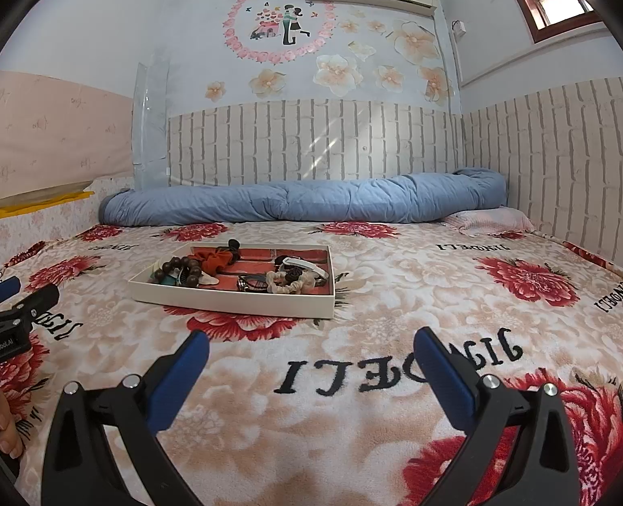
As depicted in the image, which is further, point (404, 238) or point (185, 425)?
point (404, 238)

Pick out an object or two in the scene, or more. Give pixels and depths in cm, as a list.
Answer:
- cream scrunchie (289, 286): 36.1 cm
- orange scrunchie (216, 260): 43.8 cm

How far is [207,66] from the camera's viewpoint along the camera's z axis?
3.702 feet

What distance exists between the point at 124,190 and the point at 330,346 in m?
1.424

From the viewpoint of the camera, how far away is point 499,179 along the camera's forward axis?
33.94 inches

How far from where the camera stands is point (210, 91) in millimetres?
1185

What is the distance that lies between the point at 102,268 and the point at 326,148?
1206 mm

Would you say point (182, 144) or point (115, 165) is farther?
point (182, 144)

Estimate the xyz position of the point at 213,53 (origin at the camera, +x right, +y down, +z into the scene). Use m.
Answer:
(-0.615, -1.259, 1.100)

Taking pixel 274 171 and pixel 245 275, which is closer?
pixel 245 275

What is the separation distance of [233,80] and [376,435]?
163.1cm

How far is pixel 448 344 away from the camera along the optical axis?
238mm

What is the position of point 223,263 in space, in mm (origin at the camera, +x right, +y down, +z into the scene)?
(-166, 20, 450)

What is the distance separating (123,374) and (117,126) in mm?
1520

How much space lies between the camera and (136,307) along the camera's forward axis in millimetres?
319

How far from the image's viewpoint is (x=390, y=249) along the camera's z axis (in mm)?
585

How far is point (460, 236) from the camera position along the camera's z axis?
763mm

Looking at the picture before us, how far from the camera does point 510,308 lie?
295mm
